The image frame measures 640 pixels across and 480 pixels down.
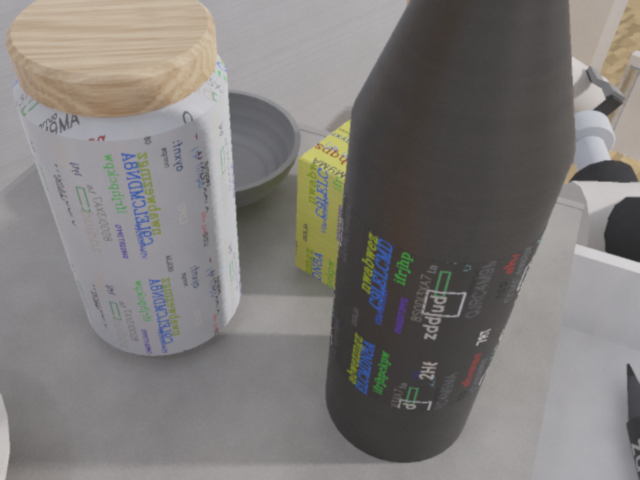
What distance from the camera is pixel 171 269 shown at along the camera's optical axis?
9.50 inches

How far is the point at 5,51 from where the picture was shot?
621 millimetres

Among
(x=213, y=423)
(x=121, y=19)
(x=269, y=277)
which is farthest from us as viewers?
(x=269, y=277)

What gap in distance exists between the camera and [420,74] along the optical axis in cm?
14.9

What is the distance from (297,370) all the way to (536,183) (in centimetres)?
15.5

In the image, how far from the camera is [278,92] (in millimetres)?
926

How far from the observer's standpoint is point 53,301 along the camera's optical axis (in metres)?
0.301

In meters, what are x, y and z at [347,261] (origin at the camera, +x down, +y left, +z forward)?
(0.007, -0.008, 0.199)

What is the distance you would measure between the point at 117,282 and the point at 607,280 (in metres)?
0.270

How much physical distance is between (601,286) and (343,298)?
22.5 cm

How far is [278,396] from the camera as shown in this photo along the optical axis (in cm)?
27.2

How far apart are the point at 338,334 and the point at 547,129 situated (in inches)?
4.16

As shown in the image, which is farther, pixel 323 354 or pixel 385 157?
pixel 323 354

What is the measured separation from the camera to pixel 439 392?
0.714ft

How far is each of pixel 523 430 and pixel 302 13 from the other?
2.371 feet

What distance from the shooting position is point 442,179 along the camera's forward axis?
0.154 m

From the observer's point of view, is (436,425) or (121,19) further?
(436,425)

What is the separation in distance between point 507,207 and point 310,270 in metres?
0.167

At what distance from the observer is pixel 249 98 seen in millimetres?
372

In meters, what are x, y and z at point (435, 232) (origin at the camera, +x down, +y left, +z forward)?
(-0.002, -0.029, 0.165)

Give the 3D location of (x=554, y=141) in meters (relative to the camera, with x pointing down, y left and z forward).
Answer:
(-0.023, -0.056, 0.155)

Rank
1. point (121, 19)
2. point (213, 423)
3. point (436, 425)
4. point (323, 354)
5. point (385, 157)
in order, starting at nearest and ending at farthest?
point (385, 157)
point (121, 19)
point (436, 425)
point (213, 423)
point (323, 354)

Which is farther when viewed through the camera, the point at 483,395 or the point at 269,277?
the point at 269,277
